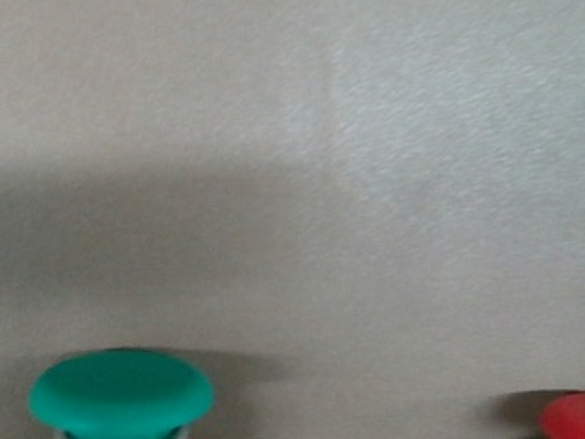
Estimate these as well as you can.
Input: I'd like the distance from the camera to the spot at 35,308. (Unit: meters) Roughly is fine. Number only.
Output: 0.16
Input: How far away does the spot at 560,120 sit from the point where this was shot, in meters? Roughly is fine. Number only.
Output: 0.17
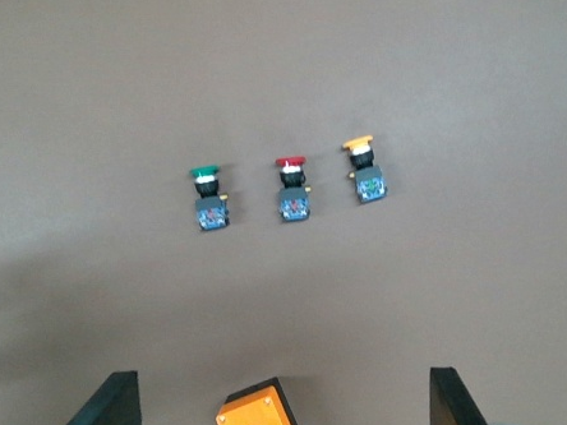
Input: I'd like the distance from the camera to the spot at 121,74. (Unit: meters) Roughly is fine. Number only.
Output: 0.65
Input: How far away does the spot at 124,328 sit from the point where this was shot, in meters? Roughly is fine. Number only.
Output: 0.67
